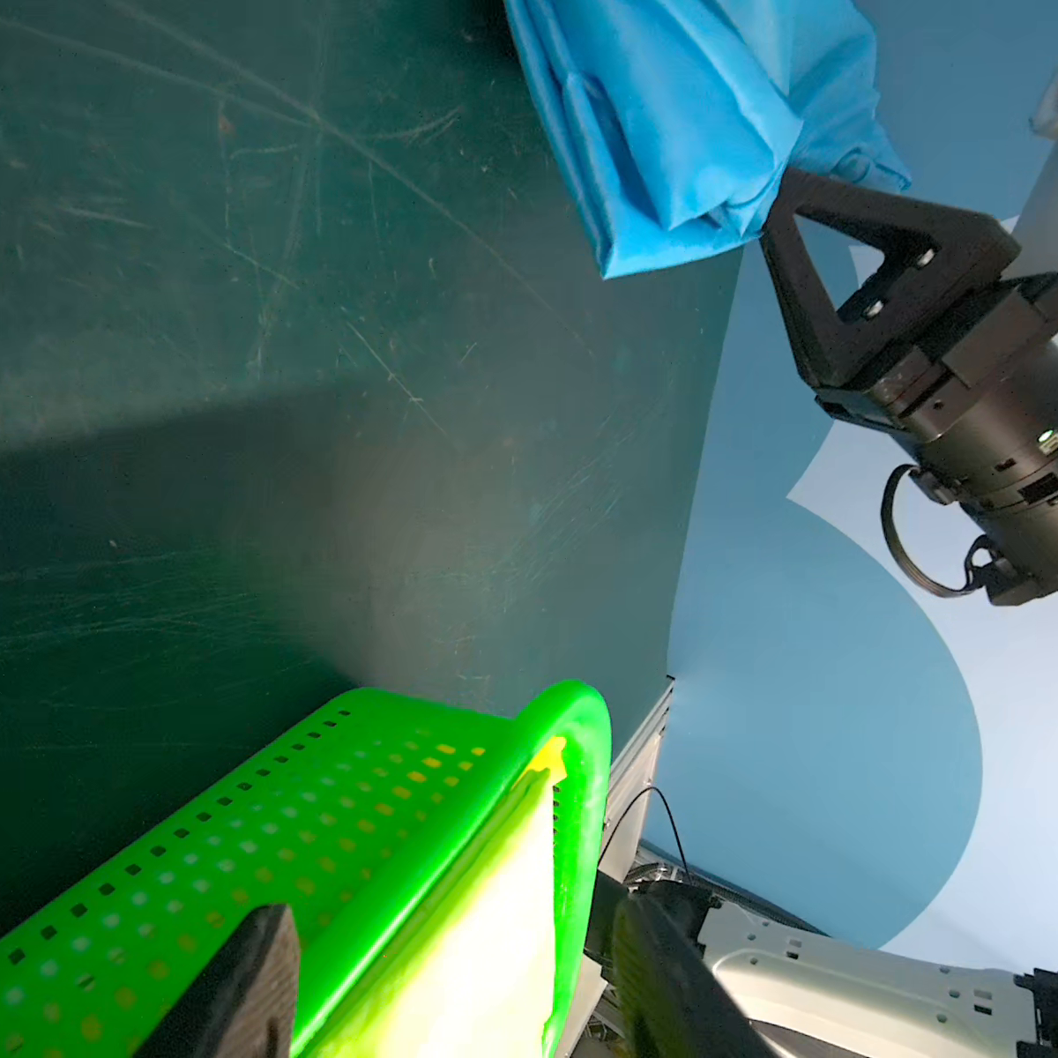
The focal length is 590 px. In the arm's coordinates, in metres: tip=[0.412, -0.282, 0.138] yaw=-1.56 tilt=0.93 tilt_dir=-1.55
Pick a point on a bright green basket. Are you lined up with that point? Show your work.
Bright green basket: at (339, 824)
Going straight down, the gripper lands at: (108, 627)
Error right in the picture ≈ 0.025 m
Error up in the picture ≈ -0.055 m
Picture right, in the arm's axes = (cos(yaw), sin(yaw)) = (cos(-1.56), sin(-1.56)) = (0.011, -1.000)
Picture up, in the arm's axes = (-sin(yaw), cos(yaw)) = (1.000, 0.011)
Move = error right × picture right + error up × picture up = 0.025 × (0.011, -1.000) + (-0.055) × (1.000, 0.011) = (-0.055, -0.026) m
New position = tip + move = (0.412, -0.282) + (-0.055, -0.026) = (0.357, -0.308) m
Distance to move = √((-0.055)² + (-0.026)²) = 0.061 m
Lined up (within 0.02 m)? 0.061 ≥ 0.02, so no
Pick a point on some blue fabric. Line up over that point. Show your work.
Blue fabric: at (686, 97)
Going straight down, the gripper lands at: (108, 627)
Error right in the picture ≈ 0.165 m
Error up in the picture ≈ 0.123 m
Picture right, in the arm's axes = (cos(yaw), sin(yaw)) = (cos(-1.56), sin(-1.56)) = (0.011, -1.000)
Picture up, in the arm's axes = (-sin(yaw), cos(yaw)) = (1.000, 0.011)
Move = error right × picture right + error up × picture up = 0.165 × (0.011, -1.000) + 0.123 × (1.000, 0.011) = (0.125, -0.164) m
New position = tip + move = (0.412, -0.282) + (0.125, -0.164) = (0.537, -0.446) m
Distance to move = √(0.125² + (-0.164)²) = 0.206 m
Lined up already (within 0.02 m)? 0.206 ≥ 0.02, so no
